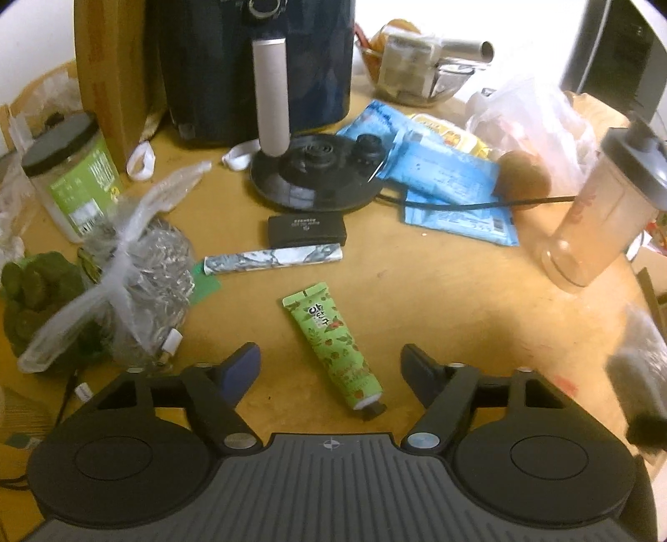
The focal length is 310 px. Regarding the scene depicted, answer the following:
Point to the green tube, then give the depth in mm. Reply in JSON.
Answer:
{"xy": [333, 348], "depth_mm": 171}

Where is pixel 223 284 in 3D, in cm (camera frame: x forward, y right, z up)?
(19.8, -7.9, -0.1)

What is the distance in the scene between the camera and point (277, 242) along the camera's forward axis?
215mm

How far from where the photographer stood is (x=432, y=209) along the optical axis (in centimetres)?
25.4

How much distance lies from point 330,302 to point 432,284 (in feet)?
0.259

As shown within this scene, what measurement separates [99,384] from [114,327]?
4.3 centimetres

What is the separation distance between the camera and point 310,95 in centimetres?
27.0

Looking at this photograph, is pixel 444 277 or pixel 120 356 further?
pixel 444 277

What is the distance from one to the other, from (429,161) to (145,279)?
0.247 m

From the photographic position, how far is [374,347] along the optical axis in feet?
0.614

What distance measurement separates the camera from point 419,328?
0.198 meters

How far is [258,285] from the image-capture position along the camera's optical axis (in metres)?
0.201

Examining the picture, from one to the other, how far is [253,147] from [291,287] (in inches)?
6.36

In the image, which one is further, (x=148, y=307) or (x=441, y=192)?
(x=441, y=192)

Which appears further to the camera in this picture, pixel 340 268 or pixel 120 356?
pixel 340 268

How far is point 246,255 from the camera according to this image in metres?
0.207

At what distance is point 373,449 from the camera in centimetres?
6.1

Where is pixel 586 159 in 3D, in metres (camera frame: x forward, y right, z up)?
(0.251, 0.281, 0.142)
